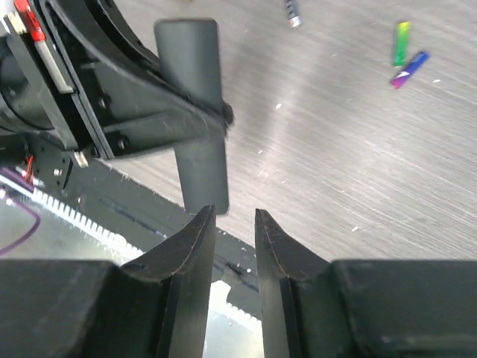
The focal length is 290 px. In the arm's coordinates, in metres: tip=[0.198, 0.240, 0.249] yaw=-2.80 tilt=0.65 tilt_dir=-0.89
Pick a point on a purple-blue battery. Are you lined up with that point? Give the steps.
Purple-blue battery: at (422, 56)
Where the gripper would land, going straight down: (283, 146)
Gap right in the picture ≈ 0.142 m
Gap up in the picture ≈ 0.103 m
Picture right, in the arm's axes = (cos(yaw), sin(yaw)) = (cos(-2.80), sin(-2.80)) = (-0.942, -0.335)
Picture up, in the arm's axes = (-sin(yaw), cos(yaw)) = (0.335, -0.942)
Move = gap right · picture right + gap up · picture up = 0.142 · (-0.942, -0.335) + 0.103 · (0.335, -0.942) = (-0.099, -0.145) m
Goal = tip + move = (0.198, 0.240) + (-0.099, -0.145) = (0.099, 0.095) m
Distance to move = √((-0.099)² + (-0.145)²) = 0.176 m
Lined up (within 0.02 m)? 0.176 ≥ 0.02, so no
